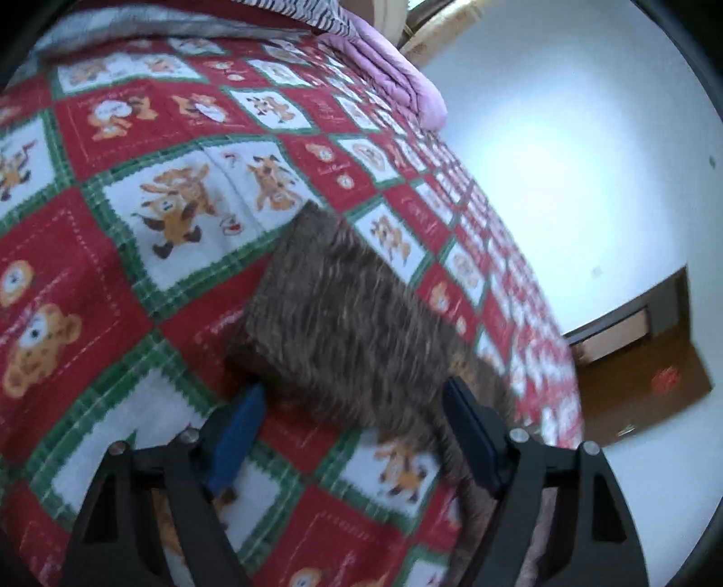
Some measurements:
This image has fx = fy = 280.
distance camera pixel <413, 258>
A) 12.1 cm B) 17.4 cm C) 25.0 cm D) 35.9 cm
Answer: C)
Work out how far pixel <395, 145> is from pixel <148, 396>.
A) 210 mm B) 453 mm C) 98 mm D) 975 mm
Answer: B)
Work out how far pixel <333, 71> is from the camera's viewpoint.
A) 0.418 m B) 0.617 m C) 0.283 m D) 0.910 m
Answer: A)
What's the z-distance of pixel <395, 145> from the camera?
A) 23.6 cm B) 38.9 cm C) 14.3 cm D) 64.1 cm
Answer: B)
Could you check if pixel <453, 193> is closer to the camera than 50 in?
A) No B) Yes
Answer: B)
